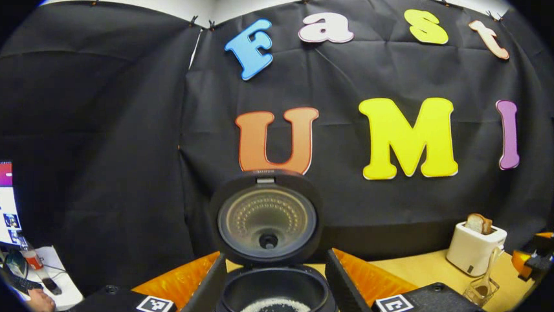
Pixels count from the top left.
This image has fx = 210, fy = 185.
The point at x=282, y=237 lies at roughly 15 in from the camera.
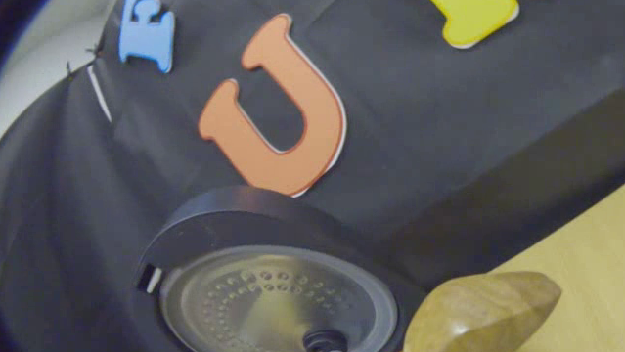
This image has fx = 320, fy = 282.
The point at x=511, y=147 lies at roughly 16 in from the camera.
